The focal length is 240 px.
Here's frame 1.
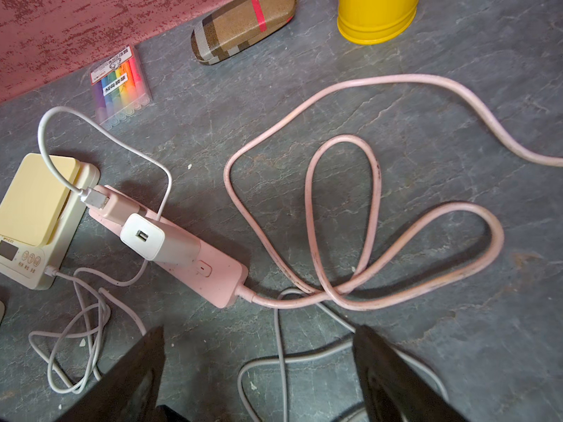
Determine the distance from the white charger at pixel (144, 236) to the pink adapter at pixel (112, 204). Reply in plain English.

Somewhere around 7.0 cm.

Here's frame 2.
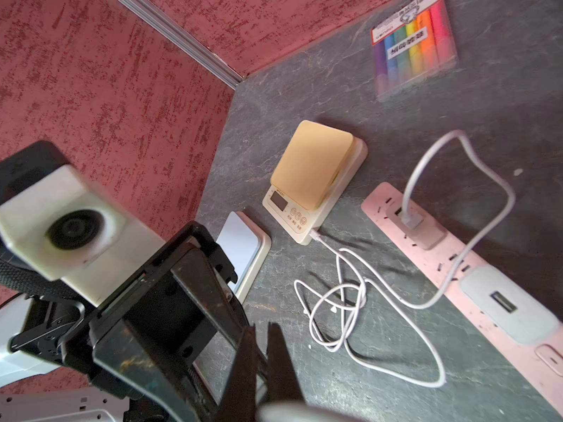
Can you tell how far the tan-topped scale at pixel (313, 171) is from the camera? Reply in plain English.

Roughly 39.0 cm.

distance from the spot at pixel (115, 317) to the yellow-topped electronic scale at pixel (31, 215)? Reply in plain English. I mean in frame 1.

Somewhere around 19.2 cm.

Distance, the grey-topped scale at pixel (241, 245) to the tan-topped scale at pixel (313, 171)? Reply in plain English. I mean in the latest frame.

About 19.2 cm, straight-line.

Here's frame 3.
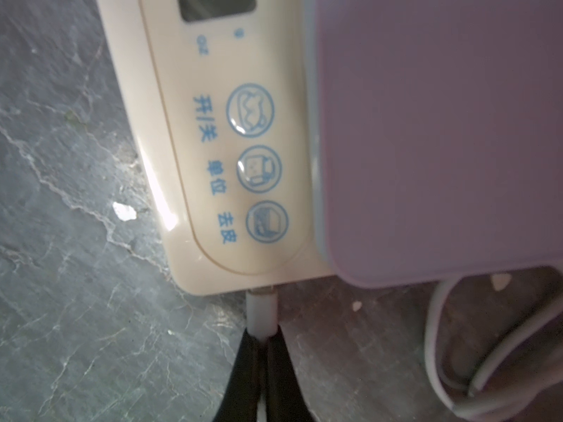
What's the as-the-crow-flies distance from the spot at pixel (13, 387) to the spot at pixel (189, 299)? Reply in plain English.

Straight line: 9.3 cm.

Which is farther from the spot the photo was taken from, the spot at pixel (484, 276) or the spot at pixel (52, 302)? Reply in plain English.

My answer is the spot at pixel (484, 276).

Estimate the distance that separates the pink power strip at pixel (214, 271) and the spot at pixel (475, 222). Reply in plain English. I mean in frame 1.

Roughly 24.4 cm in a straight line.

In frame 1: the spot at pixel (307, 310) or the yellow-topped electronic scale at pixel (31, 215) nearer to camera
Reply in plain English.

the spot at pixel (307, 310)

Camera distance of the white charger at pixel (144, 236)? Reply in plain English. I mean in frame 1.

Maybe 19.2 cm.

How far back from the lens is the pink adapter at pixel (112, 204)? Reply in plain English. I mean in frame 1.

That's 22.5 cm.

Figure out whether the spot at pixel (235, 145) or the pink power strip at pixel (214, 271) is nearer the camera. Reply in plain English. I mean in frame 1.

Closer: the pink power strip at pixel (214, 271)

